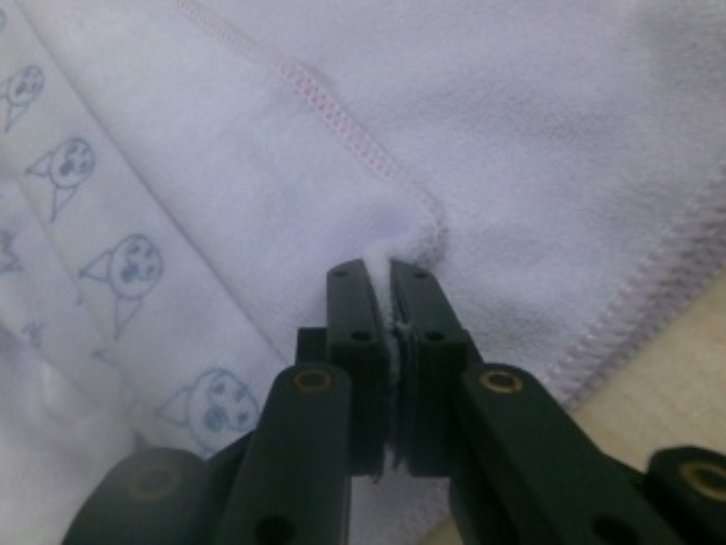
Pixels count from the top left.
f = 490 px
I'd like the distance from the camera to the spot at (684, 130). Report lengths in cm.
10.4 cm
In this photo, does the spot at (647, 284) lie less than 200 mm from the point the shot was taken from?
yes
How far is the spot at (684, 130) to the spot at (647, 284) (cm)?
3.4 cm
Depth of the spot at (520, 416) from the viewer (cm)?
6.4 cm
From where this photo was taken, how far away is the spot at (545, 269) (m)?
0.107 m
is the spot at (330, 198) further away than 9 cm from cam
yes
